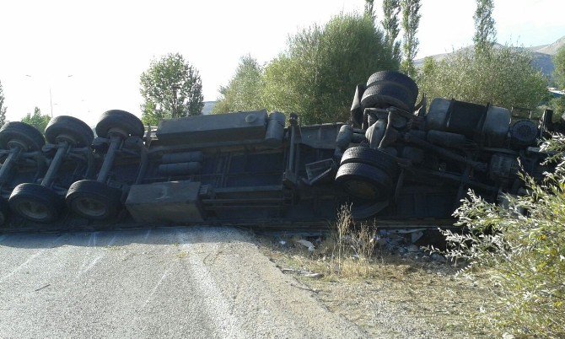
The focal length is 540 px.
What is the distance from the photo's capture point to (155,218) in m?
9.27

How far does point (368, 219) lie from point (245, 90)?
75.4 ft

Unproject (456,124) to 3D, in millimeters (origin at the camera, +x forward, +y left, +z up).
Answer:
(8234, -2676, 693)

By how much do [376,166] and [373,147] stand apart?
19.6 inches

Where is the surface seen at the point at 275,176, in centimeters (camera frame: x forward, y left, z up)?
(948, 13, -13)

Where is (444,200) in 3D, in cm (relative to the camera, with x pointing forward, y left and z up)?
(841, -255, -48)

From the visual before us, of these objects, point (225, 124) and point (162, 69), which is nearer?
point (225, 124)

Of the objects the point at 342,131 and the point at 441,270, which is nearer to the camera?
the point at 441,270

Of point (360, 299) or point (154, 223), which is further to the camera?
point (154, 223)

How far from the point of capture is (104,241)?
8.62 meters

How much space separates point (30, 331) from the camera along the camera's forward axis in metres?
4.86

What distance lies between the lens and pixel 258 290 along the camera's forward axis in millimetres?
5324

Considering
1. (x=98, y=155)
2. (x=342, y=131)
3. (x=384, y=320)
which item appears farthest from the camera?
(x=98, y=155)

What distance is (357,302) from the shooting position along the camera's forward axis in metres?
4.91

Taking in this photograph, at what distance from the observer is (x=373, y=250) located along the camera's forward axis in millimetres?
7801

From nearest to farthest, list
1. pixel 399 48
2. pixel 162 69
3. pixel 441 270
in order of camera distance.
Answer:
pixel 441 270
pixel 399 48
pixel 162 69

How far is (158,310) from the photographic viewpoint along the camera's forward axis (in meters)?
5.05

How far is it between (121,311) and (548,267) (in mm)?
3739

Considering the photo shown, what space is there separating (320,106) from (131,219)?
468 inches

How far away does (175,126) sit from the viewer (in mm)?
9945

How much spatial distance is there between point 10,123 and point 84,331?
7695mm

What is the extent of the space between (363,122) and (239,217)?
266cm

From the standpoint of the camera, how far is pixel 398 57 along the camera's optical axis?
926 inches
